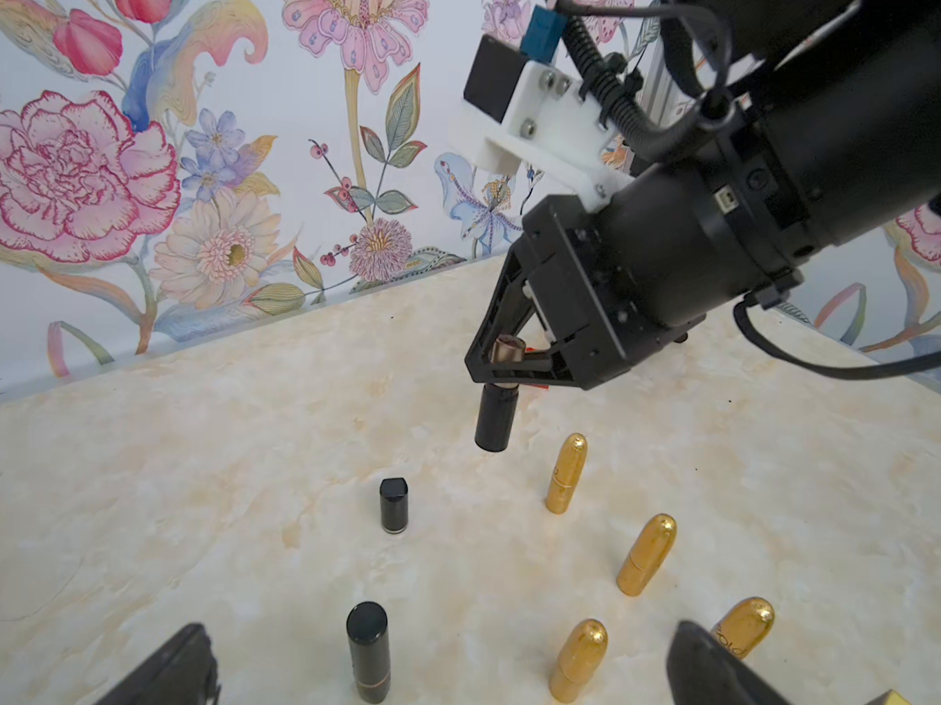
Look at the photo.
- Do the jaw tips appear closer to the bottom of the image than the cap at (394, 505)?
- yes
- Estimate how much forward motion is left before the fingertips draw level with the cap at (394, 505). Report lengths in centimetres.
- approximately 19.7 cm
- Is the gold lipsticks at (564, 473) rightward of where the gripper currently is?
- yes
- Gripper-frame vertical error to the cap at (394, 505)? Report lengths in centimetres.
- down by 13.1 cm
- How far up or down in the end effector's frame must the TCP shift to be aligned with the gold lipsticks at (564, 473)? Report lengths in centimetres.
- down by 11.8 cm
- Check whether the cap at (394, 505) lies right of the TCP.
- no
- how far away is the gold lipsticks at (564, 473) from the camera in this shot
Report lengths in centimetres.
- approximately 33.9 cm
